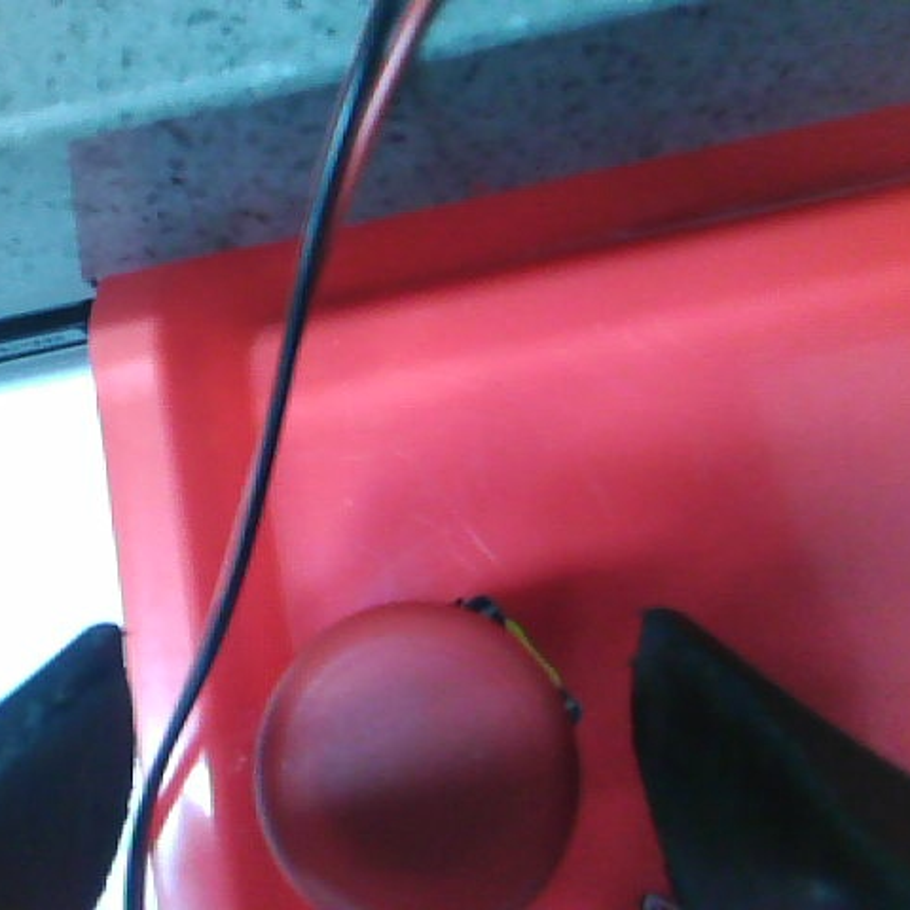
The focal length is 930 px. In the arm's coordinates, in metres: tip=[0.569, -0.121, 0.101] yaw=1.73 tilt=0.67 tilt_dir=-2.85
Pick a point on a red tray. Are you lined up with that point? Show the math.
Red tray: pixel (723, 421)
Where the gripper would land if it went straight down: (402, 689)
Error right in the picture: about 0.060 m
Error up in the picture: about 0.054 m
Picture right, in the arm's axes = (cos(yaw), sin(yaw)) = (cos(1.73), sin(1.73)) = (-0.159, 0.987)
Picture up, in the arm's axes = (-sin(yaw), cos(yaw)) = (-0.987, -0.159)
Move = error right * picture right + error up * picture up = 0.060 * (-0.159, 0.987) + 0.054 * (-0.987, -0.159) = (-0.063, 0.051) m
New position = tip + move = (0.569, -0.121) + (-0.063, 0.051) = (0.506, -0.070) m
Length of the move = sqrt((-0.063)^2 + 0.051^2) = 0.081 m
Lined up (within 0.02 m)? 0.081 >= 0.02, so no
